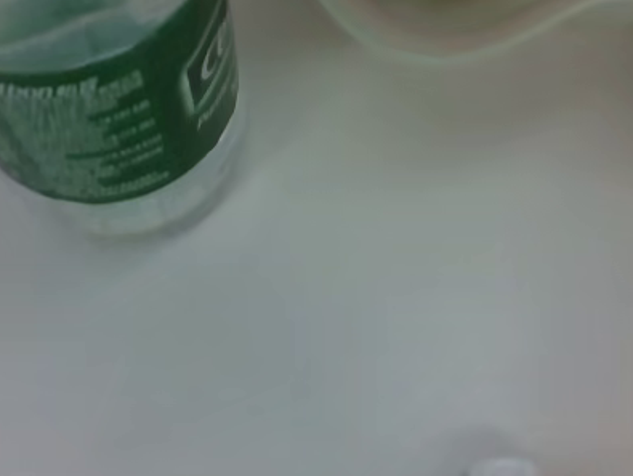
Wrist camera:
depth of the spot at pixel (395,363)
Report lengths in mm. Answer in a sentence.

The spot at pixel (395,363) sits about 220 mm away.

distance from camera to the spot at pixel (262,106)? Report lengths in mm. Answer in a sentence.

The camera is 243 mm from the spot at pixel (262,106).

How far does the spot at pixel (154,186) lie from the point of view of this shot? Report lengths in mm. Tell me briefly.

Close to 201 mm.

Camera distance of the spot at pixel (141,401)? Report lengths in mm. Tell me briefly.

216 mm.

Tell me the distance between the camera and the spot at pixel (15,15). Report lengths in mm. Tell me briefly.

Somewhere near 141 mm.

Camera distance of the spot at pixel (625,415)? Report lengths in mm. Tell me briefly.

Close to 216 mm.

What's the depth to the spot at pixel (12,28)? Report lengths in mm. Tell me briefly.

Somewhere near 143 mm.

